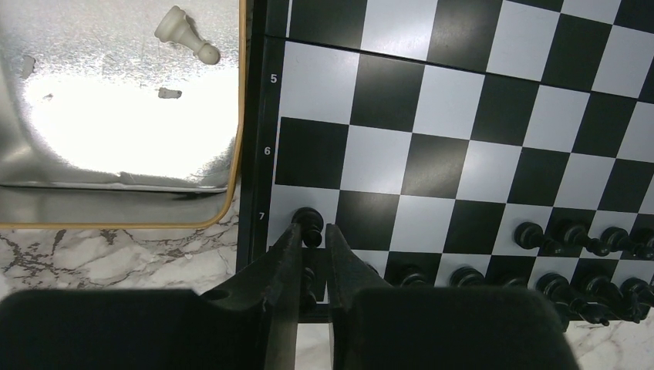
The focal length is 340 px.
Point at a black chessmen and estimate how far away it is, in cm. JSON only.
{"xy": [552, 284], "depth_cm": 19.9}
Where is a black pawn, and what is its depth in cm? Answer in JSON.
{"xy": [616, 238], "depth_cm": 19.8}
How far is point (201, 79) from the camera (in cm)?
15.1
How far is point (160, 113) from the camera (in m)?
0.152
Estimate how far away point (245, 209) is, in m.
0.159
